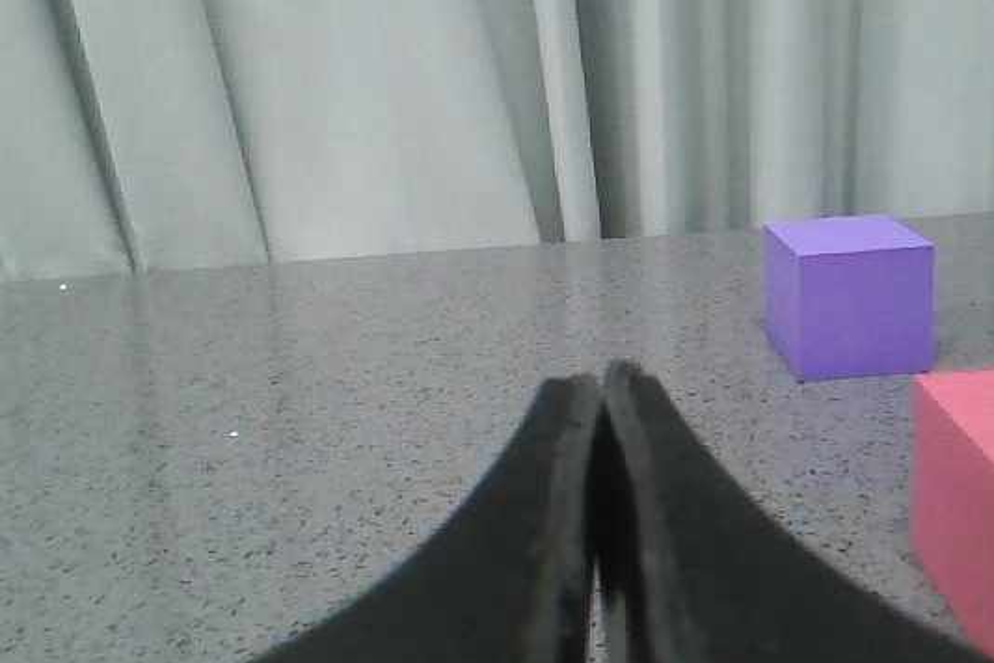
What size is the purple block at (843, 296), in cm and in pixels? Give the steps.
Actual size ≈ 7.7 cm
Endpoints: (767, 299), (930, 294)
Size in the image = sqrt((930 - 767)^2 + (299 - 294)^2) = 163 px
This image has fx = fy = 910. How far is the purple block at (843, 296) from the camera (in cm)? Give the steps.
Distance from the camera = focal length * actual size / size in the image = 910 * 7.7 / 163 = 43.0 cm
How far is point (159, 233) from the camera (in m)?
0.66
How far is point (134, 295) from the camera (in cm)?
61.4
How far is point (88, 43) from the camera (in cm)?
61.3
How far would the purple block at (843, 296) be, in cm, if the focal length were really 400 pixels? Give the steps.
Distance from the camera = focal length * actual size / size in the image = 400 * 7.7 / 163 = 18.9 cm
